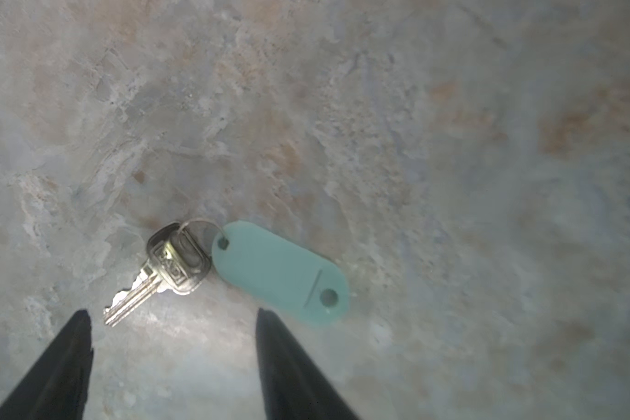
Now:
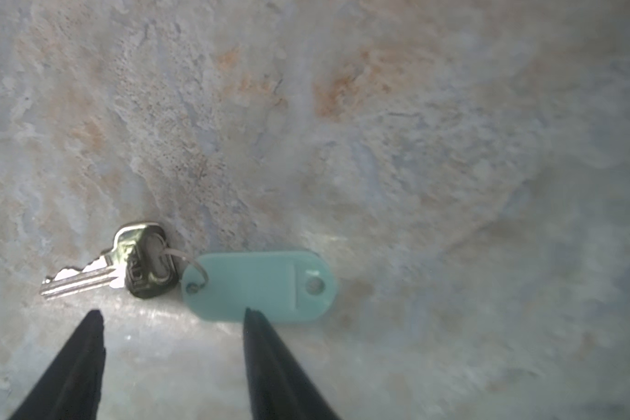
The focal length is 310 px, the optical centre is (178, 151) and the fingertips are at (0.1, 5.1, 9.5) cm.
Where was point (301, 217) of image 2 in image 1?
[513, 253]
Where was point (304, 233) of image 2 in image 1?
[515, 269]
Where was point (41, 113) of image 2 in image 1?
[235, 134]
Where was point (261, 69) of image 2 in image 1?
[480, 102]
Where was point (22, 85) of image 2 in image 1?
[218, 106]
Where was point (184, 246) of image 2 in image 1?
[377, 272]
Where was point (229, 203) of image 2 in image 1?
[431, 233]
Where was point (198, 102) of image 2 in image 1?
[406, 132]
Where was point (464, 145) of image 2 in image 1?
out of view
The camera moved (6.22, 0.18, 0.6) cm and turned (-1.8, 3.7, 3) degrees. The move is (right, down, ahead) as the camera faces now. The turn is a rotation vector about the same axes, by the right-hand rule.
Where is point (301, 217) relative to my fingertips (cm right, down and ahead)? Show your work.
Match in image 1: (513, 253)
Lens distortion: small
Without the rotation = (513, 253) rotated by (1.8, -3.7, -3) degrees = (474, 220)
Parallax in x = 474 - 301 = 173 px
Pixels from centre = 474 - 178 = 296 px
Depth = (focal length * move right - pixels from centre * move ahead) / parallax = (310 * 6.22 - 296 * 0.6) / 173 = (1928.2 - 177.6) / 173 = 1750.6 / 173 = 10.1 cm
Right of the camera ≈ 4.0 cm
Down from the camera ≈ 2.0 cm
Offset = (right, down, depth) - fingertips = (4.0, 2.0, 10.1) - (0.1, 5.1, 9.5) = (3.9, -3.1, 0.6) cm
Between the fingers? no
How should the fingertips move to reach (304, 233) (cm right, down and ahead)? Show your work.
Match in image 1: (515, 269)
Lens distortion: small
Without the rotation = (515, 269) rotated by (1.8, -3.7, -3) degrees = (476, 235)
Parallax in x = 476 - 304 = 172 px
Pixels from centre = 476 - 178 = 298 px
Depth = (focal length * move right - pixels from centre * move ahead) / parallax = (310 * 6.22 - 298 * 0.6) / 172 = (1928.2 - 178.8) / 172 = 1749.4 / 172 = 10.2 cm
Right of the camera ≈ 4.2 cm
Down from the camera ≈ 2.5 cm
Offset = (right, down, depth) - fingertips = (4.2, 2.5, 10.2) - (0.1, 5.1, 9.5) = (4.1, -2.6, 0.7) cm
Between the fingers? no
